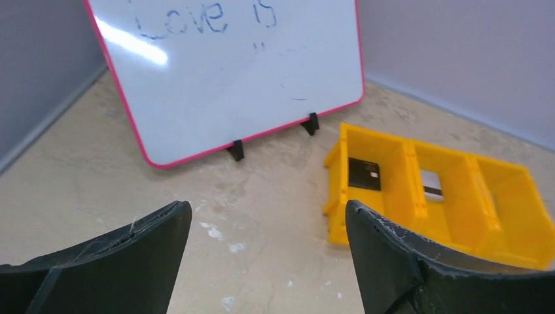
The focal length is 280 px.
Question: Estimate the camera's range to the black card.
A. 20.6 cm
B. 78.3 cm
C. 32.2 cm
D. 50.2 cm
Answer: D

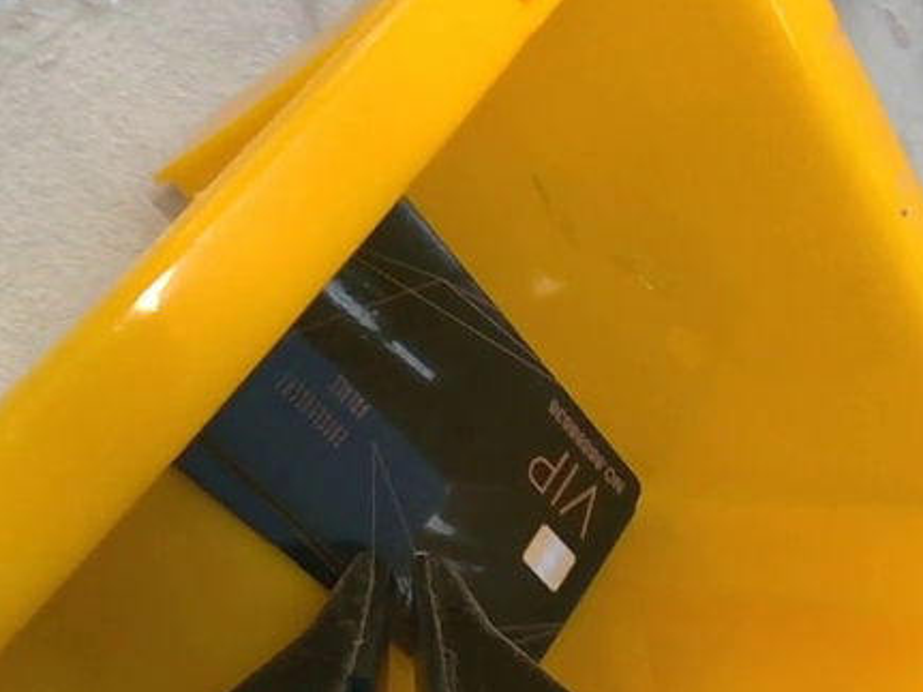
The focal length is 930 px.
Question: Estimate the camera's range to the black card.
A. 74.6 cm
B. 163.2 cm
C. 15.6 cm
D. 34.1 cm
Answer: C

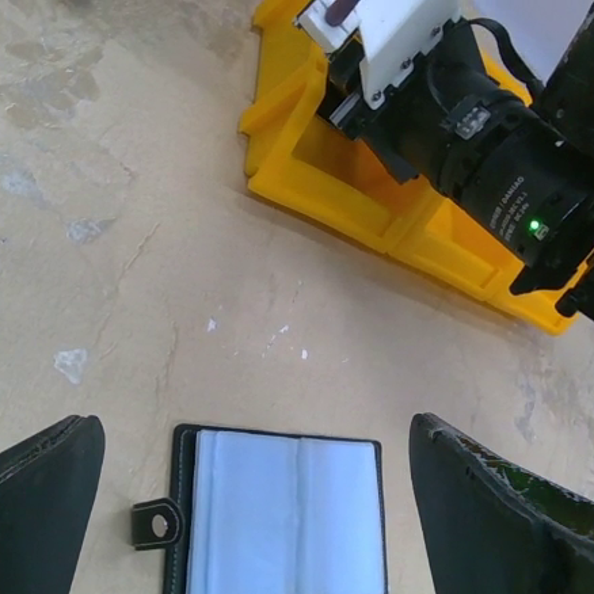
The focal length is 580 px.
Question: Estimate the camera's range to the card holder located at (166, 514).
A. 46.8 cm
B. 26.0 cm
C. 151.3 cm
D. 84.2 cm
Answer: B

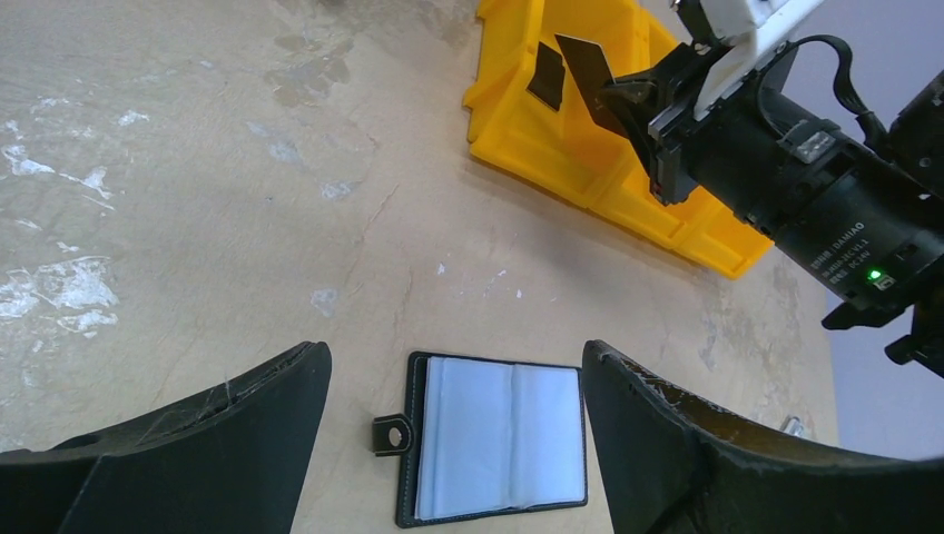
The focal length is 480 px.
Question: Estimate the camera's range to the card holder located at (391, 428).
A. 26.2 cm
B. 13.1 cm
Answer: A

